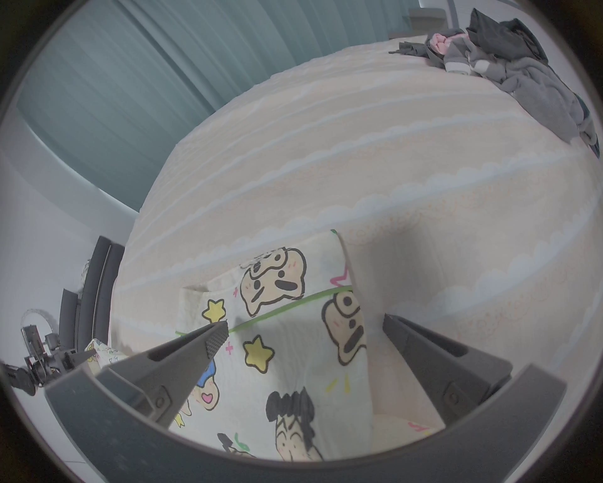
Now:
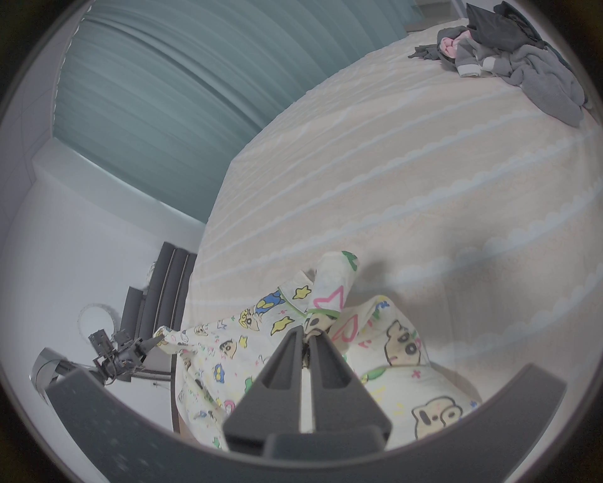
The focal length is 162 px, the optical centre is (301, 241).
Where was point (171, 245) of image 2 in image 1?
[107, 240]
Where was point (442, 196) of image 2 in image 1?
[446, 186]
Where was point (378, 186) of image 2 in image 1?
[345, 165]
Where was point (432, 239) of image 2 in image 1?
[441, 252]
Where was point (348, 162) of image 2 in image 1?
[303, 136]
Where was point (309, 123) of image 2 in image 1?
[264, 100]
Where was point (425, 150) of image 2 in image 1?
[413, 127]
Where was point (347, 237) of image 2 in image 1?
[292, 243]
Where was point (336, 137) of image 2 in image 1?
[292, 112]
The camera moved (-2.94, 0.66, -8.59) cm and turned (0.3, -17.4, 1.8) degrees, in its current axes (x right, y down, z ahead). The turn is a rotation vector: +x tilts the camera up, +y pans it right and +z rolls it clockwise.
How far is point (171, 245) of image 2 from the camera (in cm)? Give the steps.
Same point in image 1: (107, 240)
Lens distortion: too large to triangulate
Estimated depth ≈ 171.2 cm
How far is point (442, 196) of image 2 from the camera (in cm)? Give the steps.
Same point in image 1: (446, 186)
Lens distortion: too large to triangulate
Estimated depth ≈ 14.0 cm
